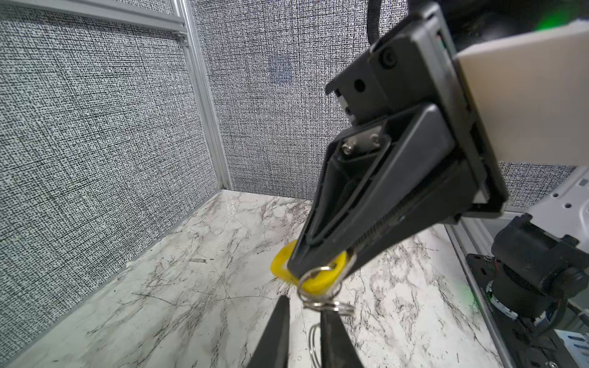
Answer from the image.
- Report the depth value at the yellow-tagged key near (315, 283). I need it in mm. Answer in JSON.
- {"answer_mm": 76}
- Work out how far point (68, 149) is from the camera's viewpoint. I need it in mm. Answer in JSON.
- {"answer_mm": 393}
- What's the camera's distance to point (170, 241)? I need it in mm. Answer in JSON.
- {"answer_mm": 527}
